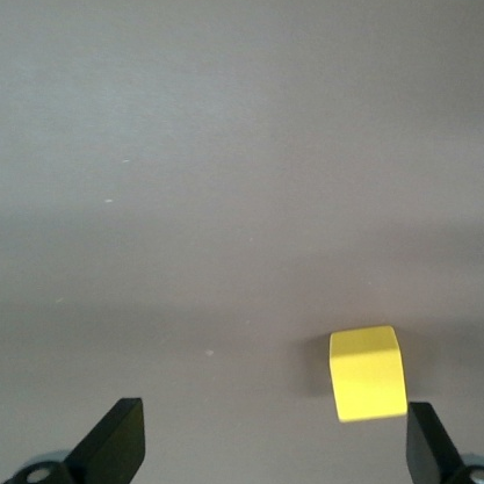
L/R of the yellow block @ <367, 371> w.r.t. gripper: right
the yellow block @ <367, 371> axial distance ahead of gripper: 135 mm
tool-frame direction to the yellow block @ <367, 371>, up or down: down
